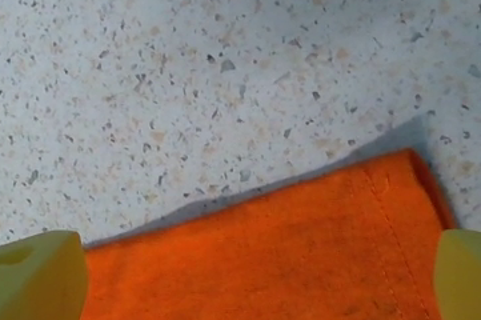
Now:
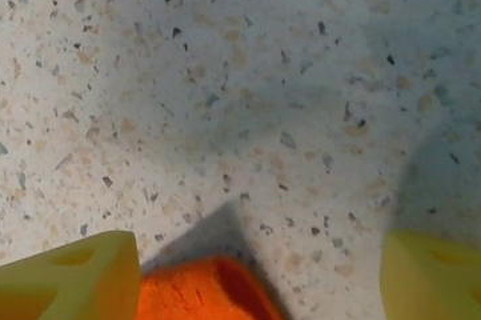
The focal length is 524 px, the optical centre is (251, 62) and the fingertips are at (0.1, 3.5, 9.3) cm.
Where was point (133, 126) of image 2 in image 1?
[347, 53]
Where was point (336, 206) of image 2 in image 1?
out of view
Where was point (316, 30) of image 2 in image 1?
out of view
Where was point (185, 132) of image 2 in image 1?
[390, 60]
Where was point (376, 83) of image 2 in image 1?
out of view
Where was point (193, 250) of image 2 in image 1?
[379, 153]
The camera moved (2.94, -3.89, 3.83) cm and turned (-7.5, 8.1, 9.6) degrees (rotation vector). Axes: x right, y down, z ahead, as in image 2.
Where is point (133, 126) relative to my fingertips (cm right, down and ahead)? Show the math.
Match in image 1: (347, 53)
Lens distortion: small
Corrected for the turn = (347, 53) rotated by (7.5, -8.1, -9.6) degrees = (264, -25)
Shift in y = -25 - 126 = -151 px
Pixels from centre = -25 - 62 = -87 px
Depth = (focal length × move down - pixels from centre × move ahead) / shift = (524 × (-3.89) - (-87) × 3.83) / (-151) = (-2038.36 - (-333.21)) / (-151) = -1705.15 / (-151) = 11.3 cm
Right of the camera = (x - centre x) × depth / focal length = (133 - 251) × 11.3 / 524 = -2.5 cm
Down from the camera = (y - centre y) × depth / focal length = (126 - 62) × 11.3 / 524 = 1.4 cm
From the fingertips = (right, down, depth) - fingertips = (-2.5, 1.4, 11.3) - (0.1, 3.5, 9.3) = (-2.6, -2.1, 2.0) cm
Between the fingers? no
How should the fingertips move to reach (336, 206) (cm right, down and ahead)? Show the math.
Match in image 1: out of view, so can't triangulate
Depth ≈ 10.0 cm
Right of the camera = (x - centre x) × depth / focal length = (336 - 251) × 10.0 / 524 = 1.6 cm
Down from the camera = (y - centre y) × depth / focal length = (206 - 62) × 10.0 / 524 = 2.7 cm
From the fingertips = (right, down, depth) - fingertips = (1.6, 2.7, 10.0) - (0.1, 3.5, 9.3) = (1.5, -0.8, 0.7) cm
Between the fingers? maybe
